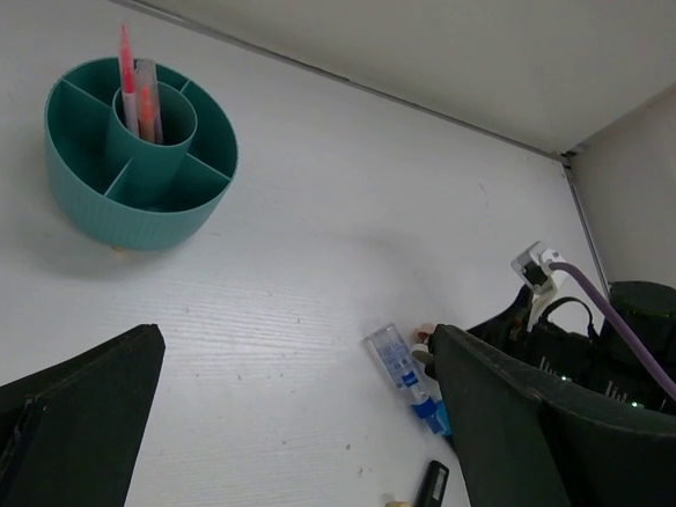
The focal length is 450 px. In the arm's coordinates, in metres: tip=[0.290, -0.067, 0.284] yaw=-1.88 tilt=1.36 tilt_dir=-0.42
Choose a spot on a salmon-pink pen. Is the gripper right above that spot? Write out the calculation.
Salmon-pink pen: at (124, 52)
Going straight down, the gripper lands at: (151, 431)
Error right in the picture ≈ -0.078 m
Error up in the picture ≈ 0.235 m
Picture right, in the arm's axes = (cos(yaw), sin(yaw)) = (cos(-1.88), sin(-1.88)) = (-0.304, -0.953)
Picture up, in the arm's axes = (-sin(yaw), cos(yaw)) = (0.953, -0.304)
Move = error right · picture right + error up · picture up = -0.078 · (-0.304, -0.953) + 0.235 · (0.953, -0.304) = (0.248, 0.003) m
Goal = tip + move = (0.290, -0.067) + (0.248, 0.003) = (0.538, -0.064) m
Distance to move = √(0.248² + 0.003²) = 0.248 m
Lined up (within 0.02 m)? 0.248 ≥ 0.02, so no
